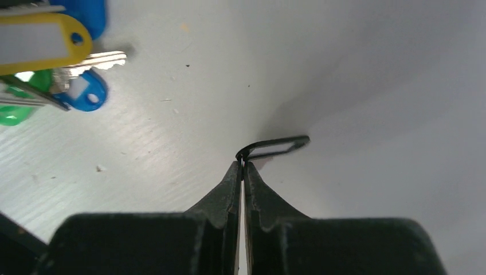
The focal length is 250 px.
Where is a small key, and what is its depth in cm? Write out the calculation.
Location: (102, 60)
Edge pixels: (63, 71), (126, 54)
Apparent size = √((126 − 63)² + (71 − 54)²) = 65 px
Actual size ≈ 3.2 cm
Distance from the camera = focal length × actual size / apparent size = 250 × 3.2 / 65 = 12.3 cm
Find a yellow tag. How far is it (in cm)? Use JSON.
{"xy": [39, 47], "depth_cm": 10.3}
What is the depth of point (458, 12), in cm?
14.7
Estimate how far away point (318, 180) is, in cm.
18.5
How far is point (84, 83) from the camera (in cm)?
12.9
